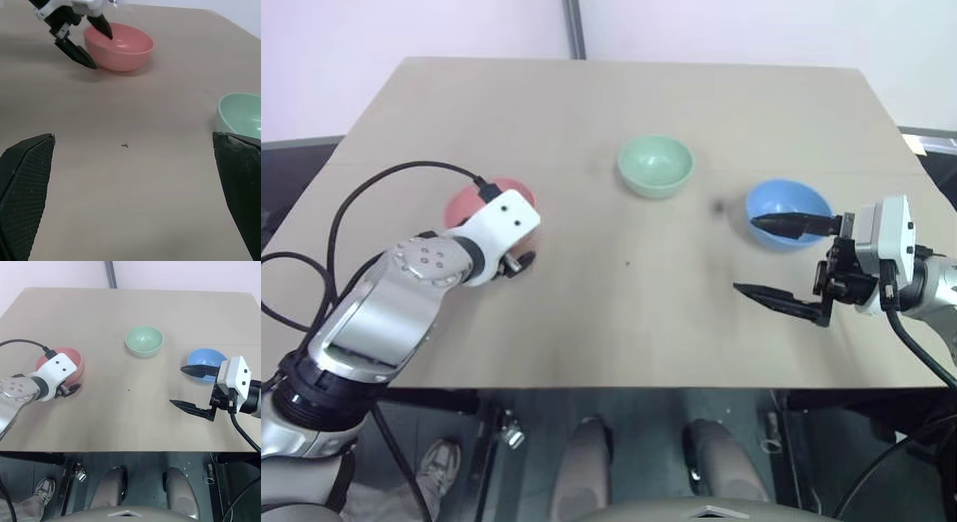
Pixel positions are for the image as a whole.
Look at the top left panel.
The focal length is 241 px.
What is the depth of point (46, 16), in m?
0.345
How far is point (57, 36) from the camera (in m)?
0.368
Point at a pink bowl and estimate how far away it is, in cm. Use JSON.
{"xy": [125, 44], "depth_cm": 49.2}
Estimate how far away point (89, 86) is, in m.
0.391
